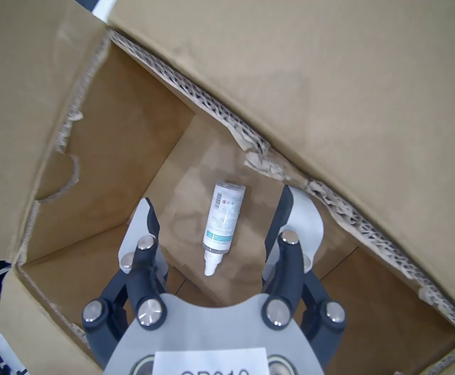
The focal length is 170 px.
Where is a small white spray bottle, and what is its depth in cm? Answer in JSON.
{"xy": [223, 221], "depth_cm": 22.2}
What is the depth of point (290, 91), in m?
0.08
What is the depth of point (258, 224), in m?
0.25
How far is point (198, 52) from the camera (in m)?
0.09
